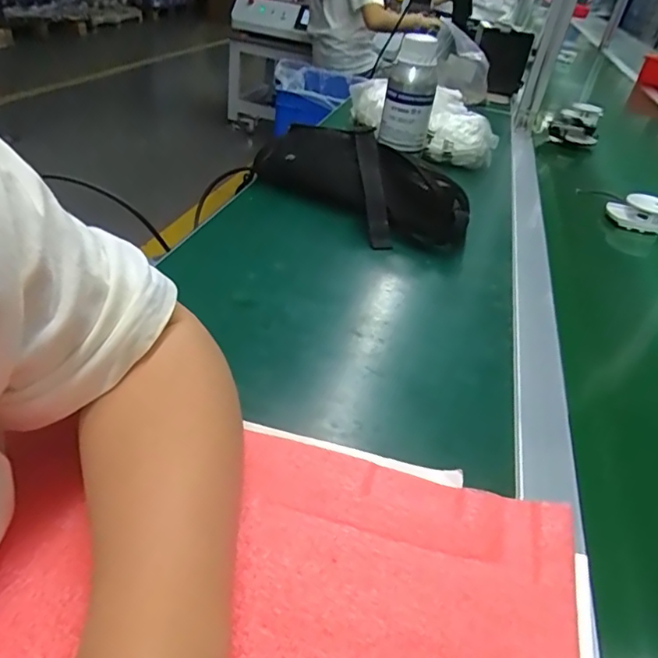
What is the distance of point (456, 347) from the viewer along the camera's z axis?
0.455m

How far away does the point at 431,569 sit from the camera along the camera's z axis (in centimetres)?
27.7

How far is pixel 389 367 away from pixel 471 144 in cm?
53.1

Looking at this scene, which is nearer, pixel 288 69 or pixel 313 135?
pixel 313 135

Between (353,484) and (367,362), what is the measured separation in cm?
13.4

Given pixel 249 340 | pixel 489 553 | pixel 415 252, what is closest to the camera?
pixel 489 553

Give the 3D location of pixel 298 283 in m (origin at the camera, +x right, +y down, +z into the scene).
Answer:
(-0.030, -0.045, 0.521)

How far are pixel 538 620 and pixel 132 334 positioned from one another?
0.802 feet

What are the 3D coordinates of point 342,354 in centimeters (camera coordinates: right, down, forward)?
(1.1, 2.1, 43.9)

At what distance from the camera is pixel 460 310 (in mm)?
506

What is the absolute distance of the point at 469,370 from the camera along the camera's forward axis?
17.03 inches

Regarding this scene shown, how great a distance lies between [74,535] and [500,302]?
0.420 meters

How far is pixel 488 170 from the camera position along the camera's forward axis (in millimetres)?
836

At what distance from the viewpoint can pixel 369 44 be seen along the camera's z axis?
7.241 ft

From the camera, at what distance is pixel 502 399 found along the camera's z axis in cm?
40.8

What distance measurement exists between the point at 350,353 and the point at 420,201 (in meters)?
0.278

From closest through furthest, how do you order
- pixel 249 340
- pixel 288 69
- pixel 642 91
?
pixel 249 340, pixel 642 91, pixel 288 69

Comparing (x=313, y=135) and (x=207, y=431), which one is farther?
(x=313, y=135)

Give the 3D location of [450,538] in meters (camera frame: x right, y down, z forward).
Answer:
(0.067, 0.116, 0.292)

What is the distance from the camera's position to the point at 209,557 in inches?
8.53

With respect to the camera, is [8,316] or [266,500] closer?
[8,316]

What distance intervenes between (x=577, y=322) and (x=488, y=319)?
1.374ft

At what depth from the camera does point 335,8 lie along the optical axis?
7.477 feet
